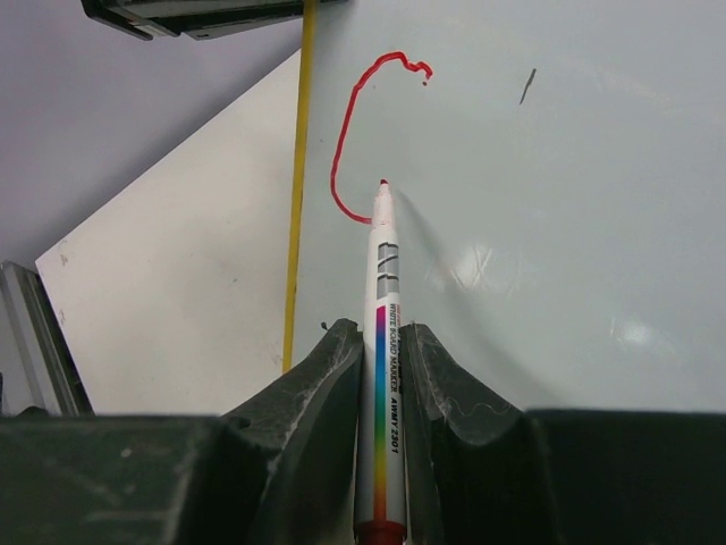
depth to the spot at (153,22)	0.19 meters.
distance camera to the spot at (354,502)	0.10 meters.
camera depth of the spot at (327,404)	0.08 meters.
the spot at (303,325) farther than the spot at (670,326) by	0.12 meters.
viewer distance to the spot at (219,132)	0.50 meters.
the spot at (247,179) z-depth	0.46 meters.
